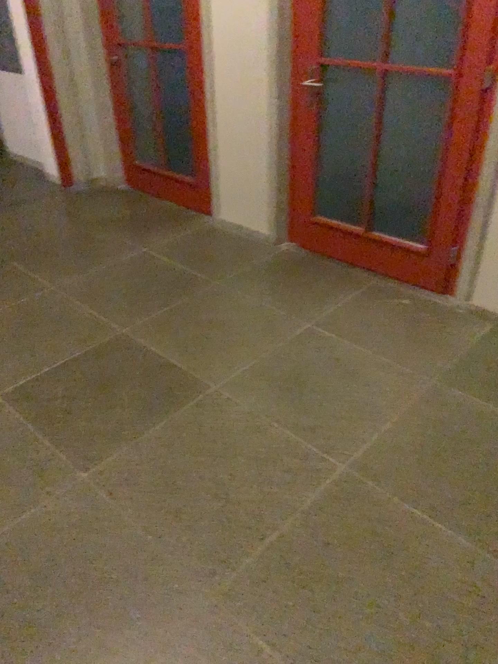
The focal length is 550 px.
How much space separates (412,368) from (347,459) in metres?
0.66

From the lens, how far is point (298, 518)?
6.09 ft

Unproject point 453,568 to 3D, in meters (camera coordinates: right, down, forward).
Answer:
(0.63, 0.74, 1.69)

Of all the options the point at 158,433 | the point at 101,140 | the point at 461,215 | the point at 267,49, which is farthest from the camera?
the point at 101,140

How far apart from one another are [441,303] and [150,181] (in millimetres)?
2501

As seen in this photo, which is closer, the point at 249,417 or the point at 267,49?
the point at 249,417

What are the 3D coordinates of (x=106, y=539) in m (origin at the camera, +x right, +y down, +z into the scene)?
(-0.46, 0.70, 1.80)

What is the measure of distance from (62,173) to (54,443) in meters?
3.10

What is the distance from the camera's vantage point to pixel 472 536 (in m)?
1.78

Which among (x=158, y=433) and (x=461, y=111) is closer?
(x=158, y=433)

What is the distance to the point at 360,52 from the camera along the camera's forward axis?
3.83 m

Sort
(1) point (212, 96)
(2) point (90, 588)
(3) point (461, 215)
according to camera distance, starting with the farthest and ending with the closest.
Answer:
1. (1) point (212, 96)
2. (3) point (461, 215)
3. (2) point (90, 588)

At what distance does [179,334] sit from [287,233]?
116 cm

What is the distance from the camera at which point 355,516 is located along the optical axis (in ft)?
6.09

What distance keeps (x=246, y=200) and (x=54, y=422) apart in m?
2.01

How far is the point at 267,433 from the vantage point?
220cm

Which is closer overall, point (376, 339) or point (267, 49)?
point (376, 339)

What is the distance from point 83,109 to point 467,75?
9.95ft

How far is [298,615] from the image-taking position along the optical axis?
158cm

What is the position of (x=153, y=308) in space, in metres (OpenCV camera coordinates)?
(-0.52, -0.09, 3.03)

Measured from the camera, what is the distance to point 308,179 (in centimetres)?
333

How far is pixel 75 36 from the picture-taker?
13.5 ft

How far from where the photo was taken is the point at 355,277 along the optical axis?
327 cm
